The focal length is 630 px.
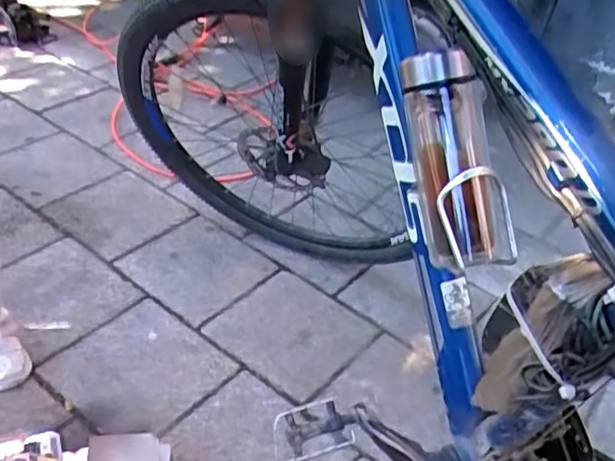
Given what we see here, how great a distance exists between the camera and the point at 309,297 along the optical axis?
1.267 meters

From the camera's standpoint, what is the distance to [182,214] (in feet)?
4.494

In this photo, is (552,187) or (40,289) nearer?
(552,187)

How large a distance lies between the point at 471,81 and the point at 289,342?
69.5 cm

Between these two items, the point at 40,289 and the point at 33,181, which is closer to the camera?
the point at 40,289

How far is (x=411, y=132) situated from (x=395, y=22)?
118 mm

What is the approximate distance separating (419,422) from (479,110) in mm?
627

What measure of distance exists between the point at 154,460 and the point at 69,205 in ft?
2.248

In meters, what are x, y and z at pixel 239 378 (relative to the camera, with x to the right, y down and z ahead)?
(-0.116, 0.251, 1.068)

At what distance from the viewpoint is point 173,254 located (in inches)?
50.42

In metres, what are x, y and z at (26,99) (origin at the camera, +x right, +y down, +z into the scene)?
(-0.743, -0.346, 1.663)

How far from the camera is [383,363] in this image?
3.811 ft

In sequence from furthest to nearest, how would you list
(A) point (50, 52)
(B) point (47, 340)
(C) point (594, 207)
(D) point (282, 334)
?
1. (A) point (50, 52)
2. (D) point (282, 334)
3. (B) point (47, 340)
4. (C) point (594, 207)

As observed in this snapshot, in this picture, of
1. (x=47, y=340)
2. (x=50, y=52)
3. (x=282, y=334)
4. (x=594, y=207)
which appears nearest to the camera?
(x=594, y=207)

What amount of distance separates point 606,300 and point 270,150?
0.740 metres

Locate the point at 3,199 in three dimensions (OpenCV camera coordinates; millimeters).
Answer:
(-617, -62, 1280)

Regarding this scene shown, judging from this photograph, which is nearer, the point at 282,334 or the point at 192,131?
the point at 282,334

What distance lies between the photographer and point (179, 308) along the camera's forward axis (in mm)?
1196

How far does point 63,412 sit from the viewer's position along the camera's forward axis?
3.190 ft

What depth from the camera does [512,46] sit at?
462 mm

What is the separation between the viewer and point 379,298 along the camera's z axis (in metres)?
1.282

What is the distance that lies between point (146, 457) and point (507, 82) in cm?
70.8

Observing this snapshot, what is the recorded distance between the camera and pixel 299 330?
1.188 metres
